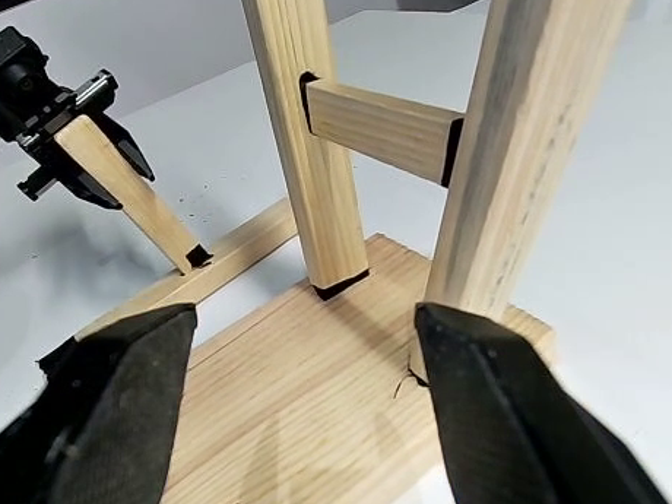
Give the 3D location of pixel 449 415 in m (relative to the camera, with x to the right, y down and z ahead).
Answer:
(0.022, 0.032, 0.084)

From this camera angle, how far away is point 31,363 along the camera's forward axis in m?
0.335

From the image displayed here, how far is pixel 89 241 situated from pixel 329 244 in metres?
0.341

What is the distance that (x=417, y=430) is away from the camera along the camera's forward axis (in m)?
0.193

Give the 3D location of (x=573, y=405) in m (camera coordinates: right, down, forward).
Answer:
(0.034, 0.022, 0.063)

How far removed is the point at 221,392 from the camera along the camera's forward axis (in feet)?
0.772

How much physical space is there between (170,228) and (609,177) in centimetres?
32.5

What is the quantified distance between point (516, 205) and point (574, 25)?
1.99 inches

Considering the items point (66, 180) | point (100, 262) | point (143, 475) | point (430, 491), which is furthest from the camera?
point (100, 262)

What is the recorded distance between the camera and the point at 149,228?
0.317 metres

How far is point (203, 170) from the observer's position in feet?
1.773

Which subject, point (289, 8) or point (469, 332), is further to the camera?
point (289, 8)

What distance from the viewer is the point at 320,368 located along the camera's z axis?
23.2 cm

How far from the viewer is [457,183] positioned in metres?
0.142

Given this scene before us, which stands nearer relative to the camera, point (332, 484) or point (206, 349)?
point (332, 484)

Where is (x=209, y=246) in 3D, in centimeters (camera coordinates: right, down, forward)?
(-11.6, -0.5, 40.3)

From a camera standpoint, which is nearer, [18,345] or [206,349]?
[206,349]

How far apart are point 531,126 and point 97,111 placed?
0.287 m

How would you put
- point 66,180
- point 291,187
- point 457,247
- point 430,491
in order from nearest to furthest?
point 457,247
point 430,491
point 291,187
point 66,180

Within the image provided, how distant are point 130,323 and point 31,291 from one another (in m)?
0.424

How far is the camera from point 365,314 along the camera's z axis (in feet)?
0.835

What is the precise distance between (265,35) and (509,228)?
142 millimetres

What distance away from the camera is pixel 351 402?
0.692 feet
